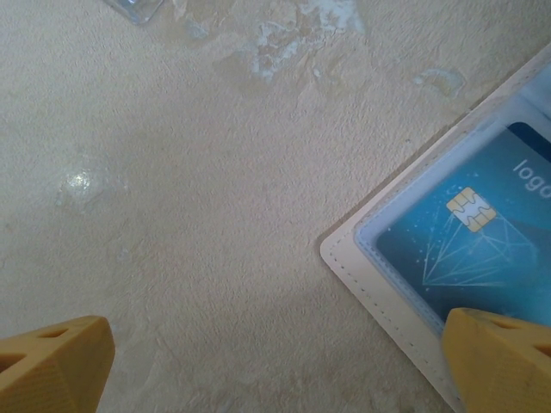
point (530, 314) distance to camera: 8.9 cm
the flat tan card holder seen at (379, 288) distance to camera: 10.4 cm
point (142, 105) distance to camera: 13.0 cm
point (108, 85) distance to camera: 13.4 cm
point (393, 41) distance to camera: 11.2 cm
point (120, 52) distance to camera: 13.4 cm
